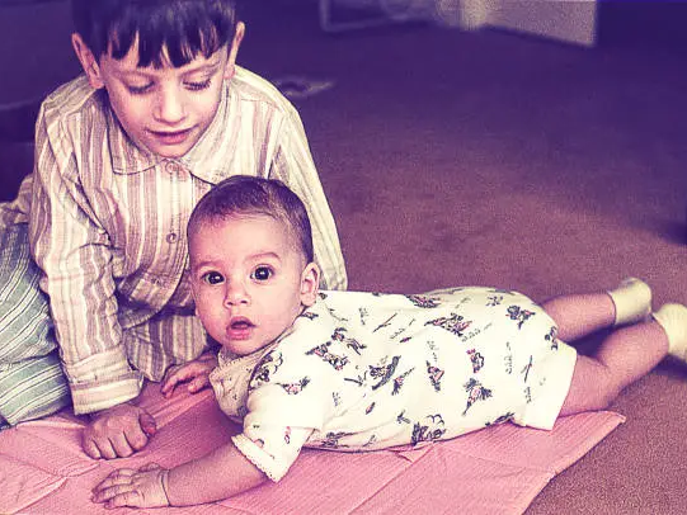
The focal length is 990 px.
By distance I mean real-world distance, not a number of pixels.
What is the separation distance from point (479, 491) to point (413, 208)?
881mm

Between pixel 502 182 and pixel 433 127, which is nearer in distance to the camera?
pixel 502 182

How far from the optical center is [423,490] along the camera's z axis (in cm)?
103

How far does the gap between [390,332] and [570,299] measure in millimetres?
309

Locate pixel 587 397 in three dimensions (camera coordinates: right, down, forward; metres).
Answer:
(0.29, 0.17, 1.17)

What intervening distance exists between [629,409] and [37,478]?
0.68 m

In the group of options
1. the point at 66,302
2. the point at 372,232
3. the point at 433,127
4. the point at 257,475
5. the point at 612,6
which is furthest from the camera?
the point at 612,6

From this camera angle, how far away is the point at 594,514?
1008mm

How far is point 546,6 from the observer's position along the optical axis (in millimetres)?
2976

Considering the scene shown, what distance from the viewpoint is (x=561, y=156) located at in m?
2.05

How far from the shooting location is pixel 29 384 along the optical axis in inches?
47.7

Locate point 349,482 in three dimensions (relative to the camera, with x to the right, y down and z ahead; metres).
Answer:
(0.01, 0.24, 1.05)

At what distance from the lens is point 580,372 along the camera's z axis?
3.86 feet

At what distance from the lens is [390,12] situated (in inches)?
135

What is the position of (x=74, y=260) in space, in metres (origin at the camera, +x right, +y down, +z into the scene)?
(-0.32, 0.00, 1.18)

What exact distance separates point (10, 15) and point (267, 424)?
322 cm

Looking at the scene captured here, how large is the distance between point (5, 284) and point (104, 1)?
40cm

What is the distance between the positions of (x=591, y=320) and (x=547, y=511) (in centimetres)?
35

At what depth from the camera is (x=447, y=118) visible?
234 centimetres

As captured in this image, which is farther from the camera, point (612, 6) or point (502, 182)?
point (612, 6)

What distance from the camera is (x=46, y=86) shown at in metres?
2.72

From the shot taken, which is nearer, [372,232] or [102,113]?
[102,113]

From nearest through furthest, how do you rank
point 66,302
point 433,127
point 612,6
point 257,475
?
point 257,475, point 66,302, point 433,127, point 612,6
